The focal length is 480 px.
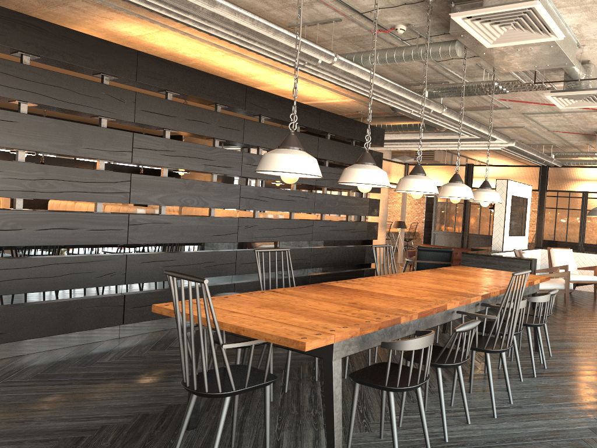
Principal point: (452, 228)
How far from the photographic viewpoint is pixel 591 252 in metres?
10.2

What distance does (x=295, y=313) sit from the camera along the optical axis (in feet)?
8.86

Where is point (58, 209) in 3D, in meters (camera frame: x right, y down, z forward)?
(-4.62, -0.23, 5.68)

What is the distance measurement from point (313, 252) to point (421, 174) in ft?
11.5

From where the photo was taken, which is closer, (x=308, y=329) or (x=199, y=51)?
(x=308, y=329)

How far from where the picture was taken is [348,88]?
536cm

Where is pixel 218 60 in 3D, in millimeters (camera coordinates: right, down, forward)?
(-2881, -2069, 5958)

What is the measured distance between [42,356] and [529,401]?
3996 millimetres

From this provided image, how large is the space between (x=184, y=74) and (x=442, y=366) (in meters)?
4.13

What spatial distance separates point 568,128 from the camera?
8725 millimetres

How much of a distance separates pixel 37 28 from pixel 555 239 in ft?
34.7

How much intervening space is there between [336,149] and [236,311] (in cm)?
472

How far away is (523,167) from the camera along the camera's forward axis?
38.5 feet

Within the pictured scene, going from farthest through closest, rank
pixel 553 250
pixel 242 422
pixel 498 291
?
pixel 553 250, pixel 498 291, pixel 242 422

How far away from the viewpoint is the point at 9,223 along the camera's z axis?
3.83 meters

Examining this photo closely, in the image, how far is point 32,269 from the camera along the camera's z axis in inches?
157

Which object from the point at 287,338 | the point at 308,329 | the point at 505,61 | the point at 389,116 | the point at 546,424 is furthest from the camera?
the point at 389,116

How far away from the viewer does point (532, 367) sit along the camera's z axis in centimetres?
436

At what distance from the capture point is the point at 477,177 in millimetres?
12282

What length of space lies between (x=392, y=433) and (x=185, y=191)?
12.6ft

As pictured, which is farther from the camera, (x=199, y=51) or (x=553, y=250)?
(x=553, y=250)

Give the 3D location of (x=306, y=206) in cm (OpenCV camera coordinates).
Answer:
(-199, -31, 663)
